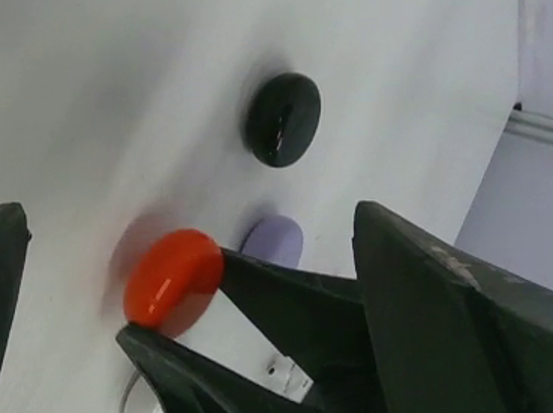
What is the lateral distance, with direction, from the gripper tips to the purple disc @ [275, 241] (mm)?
Right by 46 millimeters
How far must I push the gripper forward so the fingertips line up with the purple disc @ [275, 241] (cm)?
7.9 centimeters
